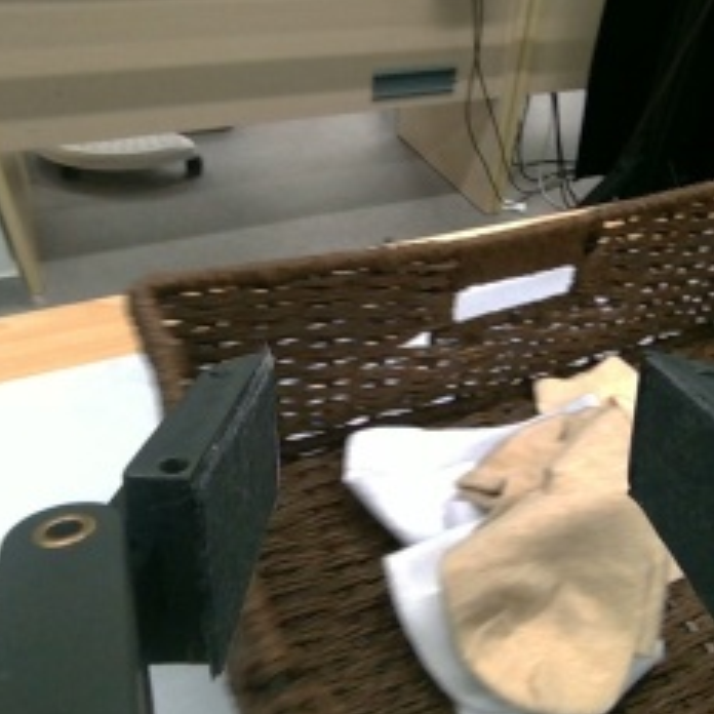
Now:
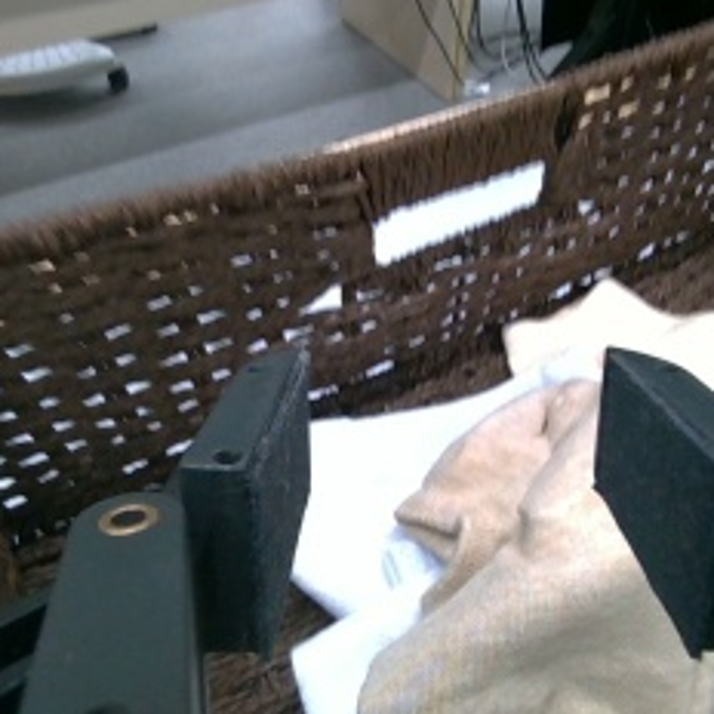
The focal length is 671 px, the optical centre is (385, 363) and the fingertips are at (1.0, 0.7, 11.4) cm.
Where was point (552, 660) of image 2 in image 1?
[559, 557]
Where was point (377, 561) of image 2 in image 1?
[442, 513]
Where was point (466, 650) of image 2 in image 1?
[505, 537]
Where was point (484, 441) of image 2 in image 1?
[521, 440]
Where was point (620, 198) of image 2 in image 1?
[626, 297]
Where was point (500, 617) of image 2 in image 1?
[528, 520]
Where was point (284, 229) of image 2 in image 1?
[401, 288]
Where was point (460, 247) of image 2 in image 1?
[511, 317]
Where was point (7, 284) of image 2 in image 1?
[239, 299]
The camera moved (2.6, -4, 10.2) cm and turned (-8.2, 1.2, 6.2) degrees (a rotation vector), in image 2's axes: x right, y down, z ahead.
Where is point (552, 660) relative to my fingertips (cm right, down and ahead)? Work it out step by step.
Match in image 1: (559, 557)
Lens distortion: small
Without the rotation = (559, 557) rotated by (8.2, -1.2, -6.2) degrees = (554, 438)
Parallax in y = 438 - 660 = -222 px
Pixels from centre = 438 - 363 = 75 px
Depth = (focal length * move down - pixels from centre * move ahead) / parallax = (671 * (-4) - 75 * 10.2) / (-222) = (-2684 - 765) / (-222) = -3449 / (-222) = 15.5 cm
Right of the camera = (x - centre x) * depth / focal length = (552 - 385) * 15.5 / 671 = 3.9 cm
Down from the camera = (y - centre y) * depth / focal length = (660 - 363) * 15.5 / 671 = 6.9 cm
Offset = (right, down, depth) - fingertips = (3.9, 6.9, 15.5) - (1.0, 0.7, 11.4) = (2.9, 6.2, 4.1) cm
Between the fingers? no
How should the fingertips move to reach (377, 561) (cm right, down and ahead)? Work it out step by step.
Match in image 1: (442, 513)
Lens distortion: small
Without the rotation = (442, 513) rotated by (8.2, -1.2, -6.2) degrees = (437, 409)
Parallax in y = 409 - 561 = -152 px
Pixels from centre = 409 - 363 = 46 px
Depth = (focal length * move down - pixels from centre * move ahead) / parallax = (671 * (-4) - 46 * 10.2) / (-152) = (-2684 - 469.2) / (-152) = -3153.2 / (-152) = 20.7 cm
Right of the camera = (x - centre x) * depth / focal length = (377 - 385) * 20.7 / 671 = -0.2 cm
Down from the camera = (y - centre y) * depth / focal length = (561 - 363) * 20.7 / 671 = 6.1 cm
Offset = (right, down, depth) - fingertips = (-0.2, 6.1, 20.7) - (1.0, 0.7, 11.4) = (-1.2, 5.4, 9.3) cm
Between the fingers? no
